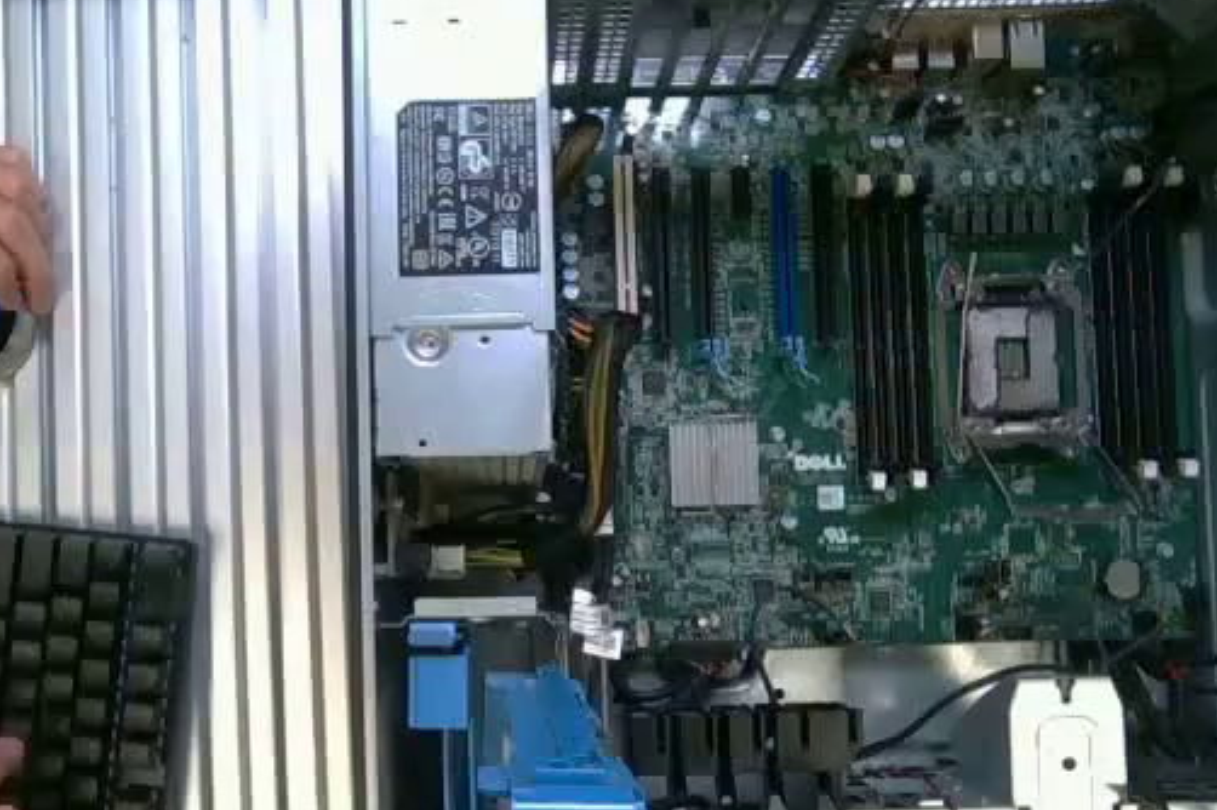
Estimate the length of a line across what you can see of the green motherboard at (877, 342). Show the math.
True span: about 28.3 cm
Opposite edges: (866, 85), (890, 642)
Span in the image = sqrt((890 - 866)^2 + (642 - 85)^2) = 558 px
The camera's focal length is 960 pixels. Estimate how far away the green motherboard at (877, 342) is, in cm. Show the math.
Distance = focal length * true span / span in the image = 960 * 28.3 / 558 = 48.7 cm
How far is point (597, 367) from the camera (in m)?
0.40
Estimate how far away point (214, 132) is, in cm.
51.1
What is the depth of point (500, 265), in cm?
33.6
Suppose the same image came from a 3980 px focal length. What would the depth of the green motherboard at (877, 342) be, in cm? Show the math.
Distance = focal length * true span / span in the image = 3980 * 28.3 / 558 = 201.9 cm
